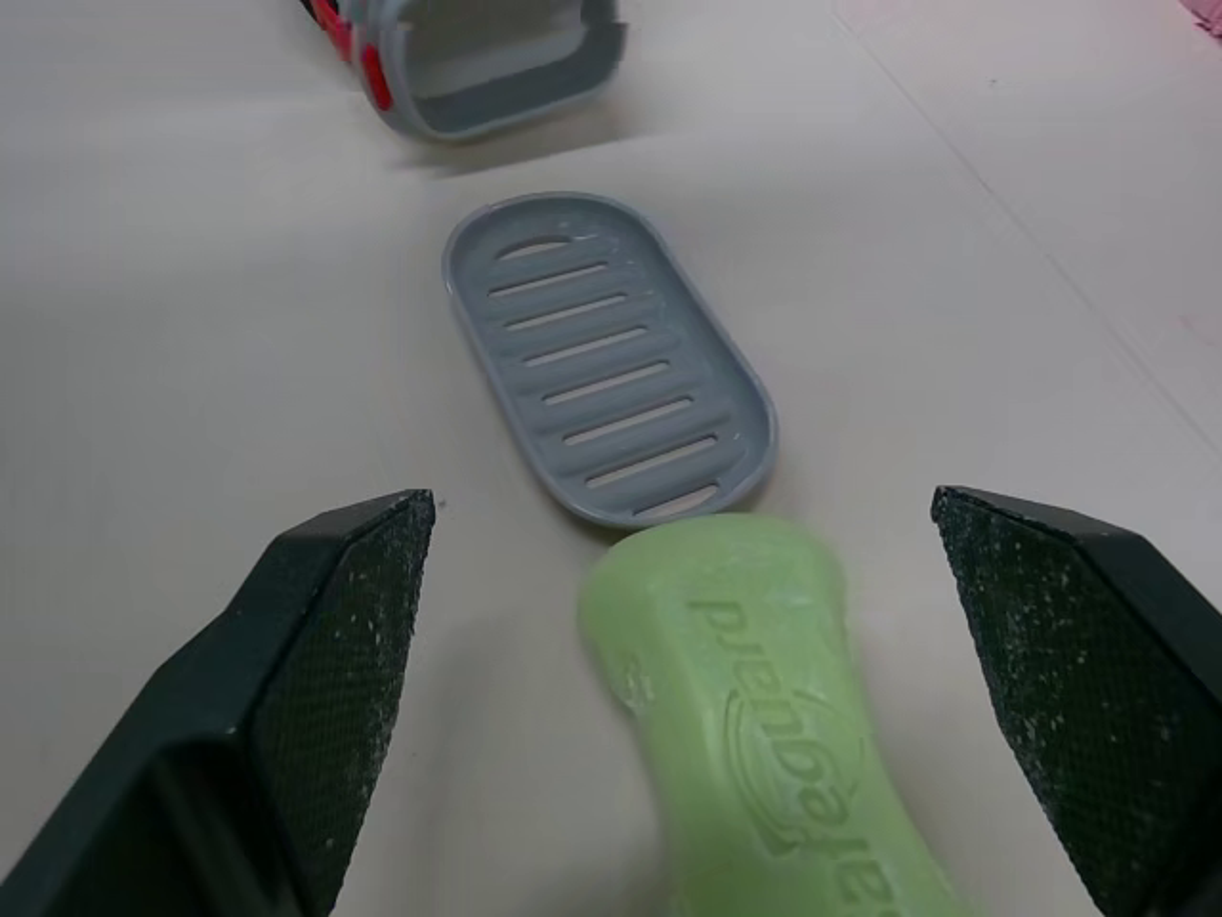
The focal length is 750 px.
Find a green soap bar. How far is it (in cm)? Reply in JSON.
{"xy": [715, 631], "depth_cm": 12.1}
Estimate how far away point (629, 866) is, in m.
0.120
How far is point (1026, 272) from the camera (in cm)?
21.9
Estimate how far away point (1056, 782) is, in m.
0.076
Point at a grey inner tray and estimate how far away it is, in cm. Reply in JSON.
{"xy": [642, 419], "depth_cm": 17.2}
